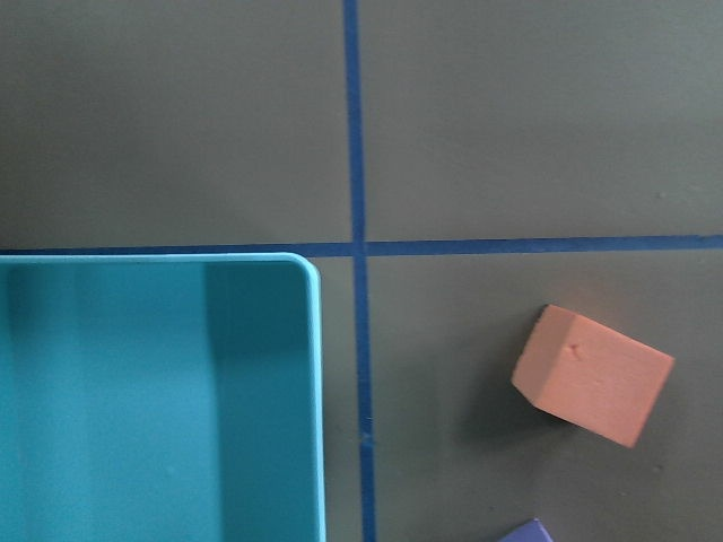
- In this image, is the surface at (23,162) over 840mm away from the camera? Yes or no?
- no
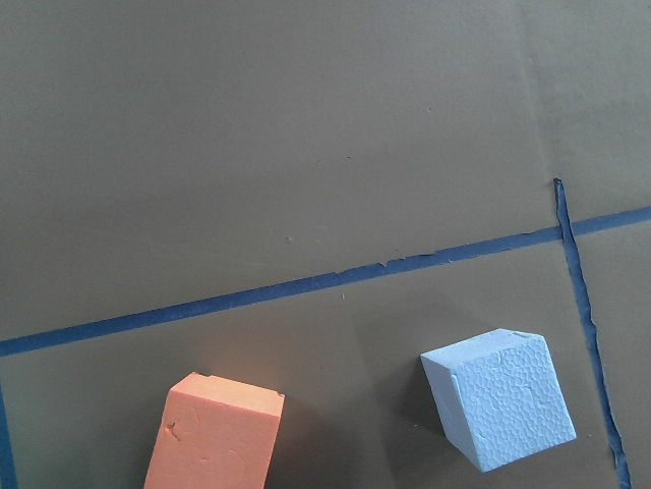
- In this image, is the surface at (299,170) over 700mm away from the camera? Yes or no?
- no
